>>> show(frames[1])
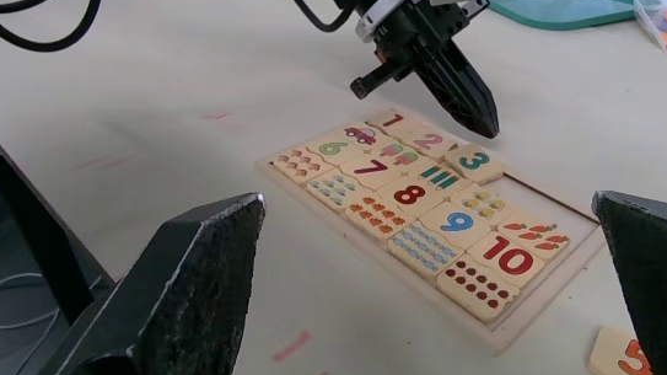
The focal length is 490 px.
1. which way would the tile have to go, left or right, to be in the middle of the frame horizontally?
left
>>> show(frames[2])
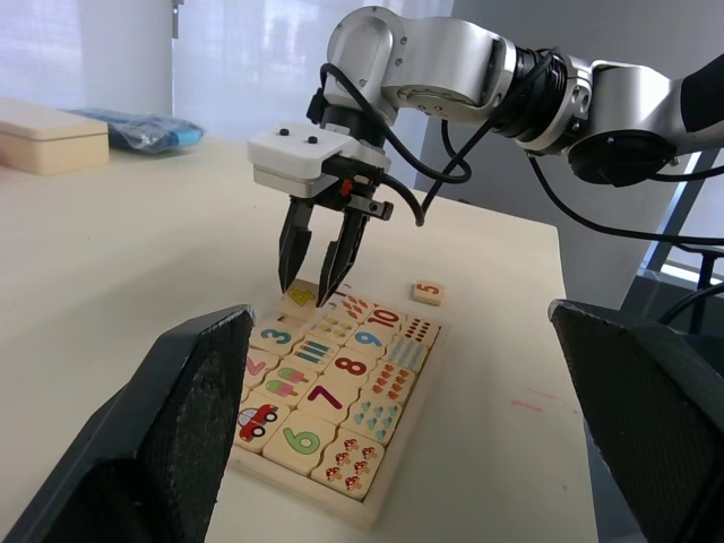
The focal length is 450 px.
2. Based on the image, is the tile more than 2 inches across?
Nope.
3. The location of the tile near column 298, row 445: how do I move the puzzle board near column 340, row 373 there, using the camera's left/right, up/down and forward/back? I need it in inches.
left 1, down 1, back 2
